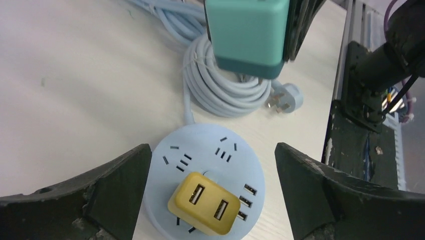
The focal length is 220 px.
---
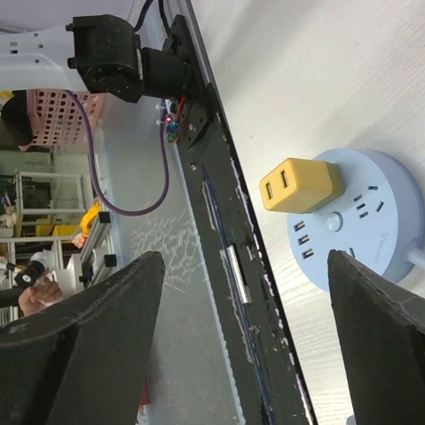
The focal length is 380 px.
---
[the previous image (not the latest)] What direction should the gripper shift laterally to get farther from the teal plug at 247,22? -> Left
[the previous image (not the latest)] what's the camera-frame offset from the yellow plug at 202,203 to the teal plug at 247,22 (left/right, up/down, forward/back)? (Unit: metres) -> Right 0.023 m, then up 0.098 m, then back 0.028 m
